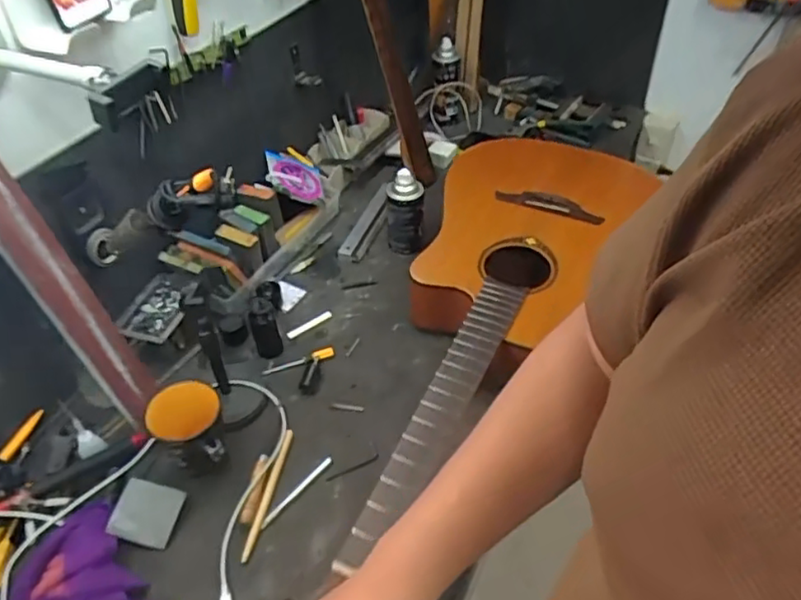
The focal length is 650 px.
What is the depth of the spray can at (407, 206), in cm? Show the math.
Edges: (405, 167), (405, 255)
Physical span ≈ 15.3 cm
Span in the image = 255 - 167 = 88 px
Depth = focal length × physical span / span in the image = 650 × 15.3 / 88 = 113.0 cm
